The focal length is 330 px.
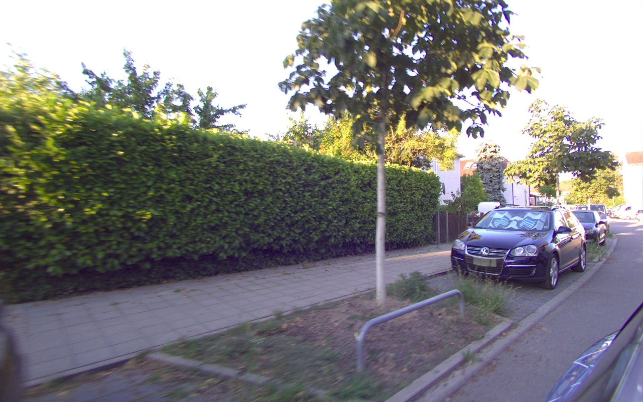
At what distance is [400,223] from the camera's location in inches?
392

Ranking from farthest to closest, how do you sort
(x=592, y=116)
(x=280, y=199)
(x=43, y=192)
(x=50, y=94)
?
(x=592, y=116) → (x=280, y=199) → (x=50, y=94) → (x=43, y=192)

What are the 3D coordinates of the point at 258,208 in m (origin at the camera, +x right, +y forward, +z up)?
(-1.16, 6.58, -0.21)

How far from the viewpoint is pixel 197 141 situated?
19.1 feet

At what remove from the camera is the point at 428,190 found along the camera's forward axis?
36.6 feet

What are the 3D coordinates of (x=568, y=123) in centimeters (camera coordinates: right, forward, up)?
(818, 1084, 230)

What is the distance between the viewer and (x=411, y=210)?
413 inches

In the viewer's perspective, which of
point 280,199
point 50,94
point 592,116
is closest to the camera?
point 50,94

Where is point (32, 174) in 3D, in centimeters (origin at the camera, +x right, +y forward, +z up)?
(-371, 433, 28)

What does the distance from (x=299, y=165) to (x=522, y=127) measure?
818cm

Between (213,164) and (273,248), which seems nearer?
(213,164)

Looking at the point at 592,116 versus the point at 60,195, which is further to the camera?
the point at 592,116

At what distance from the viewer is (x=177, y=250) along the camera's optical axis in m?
5.59

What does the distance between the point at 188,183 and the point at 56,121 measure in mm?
1901

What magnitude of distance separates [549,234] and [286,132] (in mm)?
11815

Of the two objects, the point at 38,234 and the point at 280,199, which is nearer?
the point at 38,234

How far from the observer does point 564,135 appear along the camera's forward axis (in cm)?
1106

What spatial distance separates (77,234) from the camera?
478cm

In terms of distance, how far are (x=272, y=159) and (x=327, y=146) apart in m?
5.93

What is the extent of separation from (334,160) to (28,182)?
5623 mm

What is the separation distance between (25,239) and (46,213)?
0.57 m

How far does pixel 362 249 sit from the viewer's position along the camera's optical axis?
941 centimetres

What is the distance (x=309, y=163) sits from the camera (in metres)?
7.51
